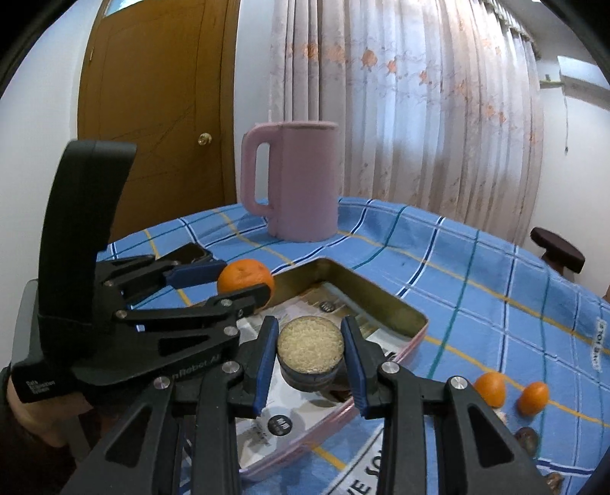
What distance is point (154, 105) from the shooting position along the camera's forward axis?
665 millimetres

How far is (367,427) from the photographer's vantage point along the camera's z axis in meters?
0.14

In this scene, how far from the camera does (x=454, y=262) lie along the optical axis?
0.33 meters

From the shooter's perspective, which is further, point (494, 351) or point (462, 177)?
point (462, 177)

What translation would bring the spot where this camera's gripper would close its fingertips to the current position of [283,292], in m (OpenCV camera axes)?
(-0.028, -0.002, 0.136)

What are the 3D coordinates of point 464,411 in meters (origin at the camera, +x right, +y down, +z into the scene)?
(0.049, 0.046, 0.049)

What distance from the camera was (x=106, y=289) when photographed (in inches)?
3.96

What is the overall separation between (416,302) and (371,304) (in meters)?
0.08

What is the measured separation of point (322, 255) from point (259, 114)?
77.6 cm

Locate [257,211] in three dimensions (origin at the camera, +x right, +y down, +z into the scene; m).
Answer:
(-0.088, -0.090, 0.399)

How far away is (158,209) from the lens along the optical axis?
887 mm

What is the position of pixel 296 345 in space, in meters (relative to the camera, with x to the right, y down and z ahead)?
(-0.005, 0.040, 0.107)

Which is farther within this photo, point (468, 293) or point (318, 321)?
point (468, 293)

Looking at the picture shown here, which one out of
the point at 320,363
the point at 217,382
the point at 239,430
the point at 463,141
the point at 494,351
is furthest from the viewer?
the point at 463,141

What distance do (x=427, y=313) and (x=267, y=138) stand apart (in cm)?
34.8

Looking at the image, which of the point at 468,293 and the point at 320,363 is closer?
the point at 320,363

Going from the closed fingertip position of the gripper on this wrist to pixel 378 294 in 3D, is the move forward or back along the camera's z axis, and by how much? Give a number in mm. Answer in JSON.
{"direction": "forward", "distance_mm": 101}

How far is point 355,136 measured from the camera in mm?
955

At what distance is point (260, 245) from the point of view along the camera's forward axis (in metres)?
0.40

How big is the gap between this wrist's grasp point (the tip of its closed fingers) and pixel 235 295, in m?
0.05

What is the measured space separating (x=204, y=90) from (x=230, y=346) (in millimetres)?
1100

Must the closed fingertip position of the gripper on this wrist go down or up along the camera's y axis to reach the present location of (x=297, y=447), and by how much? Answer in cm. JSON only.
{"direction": "down", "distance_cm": 7.2}

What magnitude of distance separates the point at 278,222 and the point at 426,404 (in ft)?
1.27

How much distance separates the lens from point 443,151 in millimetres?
1075

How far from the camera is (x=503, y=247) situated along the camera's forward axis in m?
0.29

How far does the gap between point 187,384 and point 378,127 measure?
3.801ft

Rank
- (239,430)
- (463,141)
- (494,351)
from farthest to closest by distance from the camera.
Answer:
(463,141), (494,351), (239,430)
